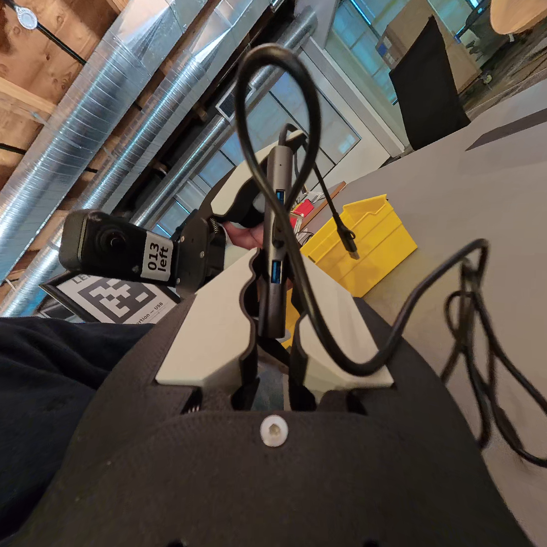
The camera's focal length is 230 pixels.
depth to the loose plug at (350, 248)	343 mm
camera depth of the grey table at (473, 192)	364 mm
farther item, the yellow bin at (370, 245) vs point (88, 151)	point (88, 151)
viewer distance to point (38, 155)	2233 mm
